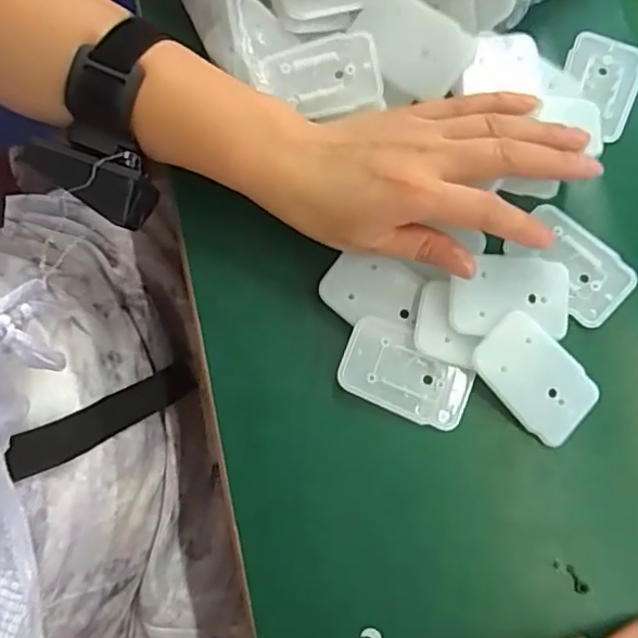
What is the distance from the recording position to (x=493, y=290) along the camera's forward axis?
1.104 ft

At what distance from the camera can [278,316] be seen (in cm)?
35.2

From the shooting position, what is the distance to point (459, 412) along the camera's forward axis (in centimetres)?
33.6

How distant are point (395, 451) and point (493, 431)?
0.173ft

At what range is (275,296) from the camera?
35.2 cm

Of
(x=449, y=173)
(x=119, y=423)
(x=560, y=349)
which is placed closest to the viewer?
(x=449, y=173)

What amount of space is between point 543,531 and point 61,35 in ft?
1.133

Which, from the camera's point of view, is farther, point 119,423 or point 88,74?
point 119,423

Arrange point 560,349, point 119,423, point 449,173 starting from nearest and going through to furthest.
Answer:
1. point 449,173
2. point 560,349
3. point 119,423

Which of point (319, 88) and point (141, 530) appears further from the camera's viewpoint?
point (141, 530)

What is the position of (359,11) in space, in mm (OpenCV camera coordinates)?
(23, -175, 362)

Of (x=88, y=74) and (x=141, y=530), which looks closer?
(x=88, y=74)

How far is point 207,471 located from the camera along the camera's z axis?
43.8 centimetres

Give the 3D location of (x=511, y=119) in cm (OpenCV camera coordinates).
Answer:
(9.6, -9.9, 31.7)

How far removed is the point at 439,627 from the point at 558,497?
9.0cm

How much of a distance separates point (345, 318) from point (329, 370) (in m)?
0.030

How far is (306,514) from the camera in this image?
333 mm

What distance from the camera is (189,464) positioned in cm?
44.0

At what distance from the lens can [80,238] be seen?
463 millimetres

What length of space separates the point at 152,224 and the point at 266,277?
6.58 inches

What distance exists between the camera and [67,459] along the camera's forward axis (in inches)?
13.58

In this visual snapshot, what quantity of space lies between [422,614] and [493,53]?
297mm

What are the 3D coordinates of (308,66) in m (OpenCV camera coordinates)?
(-0.006, -0.142, 0.357)
